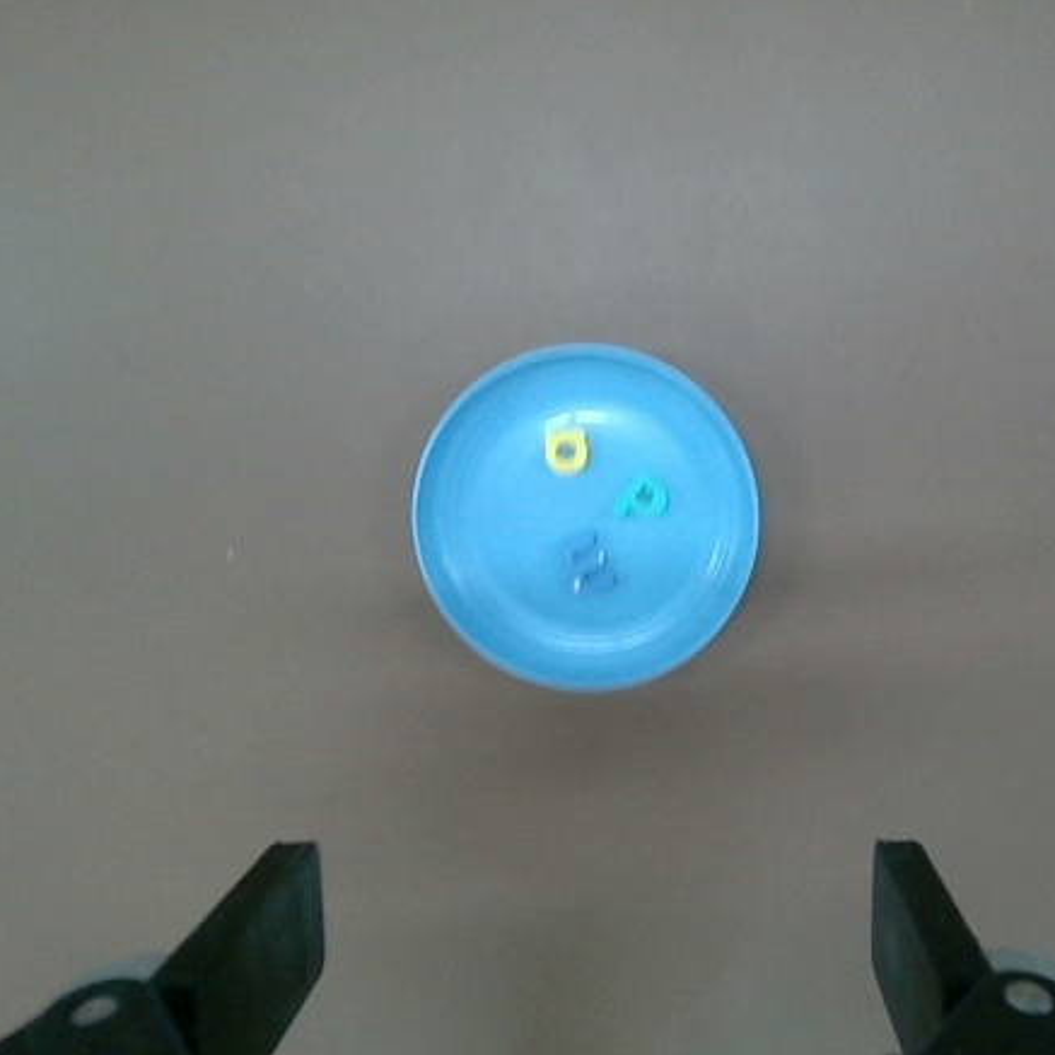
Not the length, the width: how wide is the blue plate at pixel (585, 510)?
196 mm
